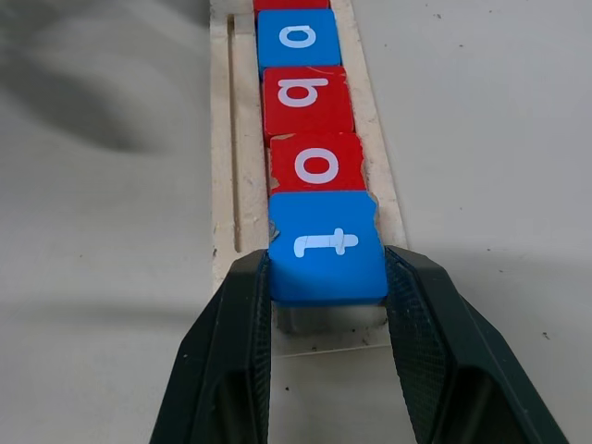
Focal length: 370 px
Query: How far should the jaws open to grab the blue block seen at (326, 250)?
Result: 29 millimeters
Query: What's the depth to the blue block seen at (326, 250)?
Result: 94 millimeters
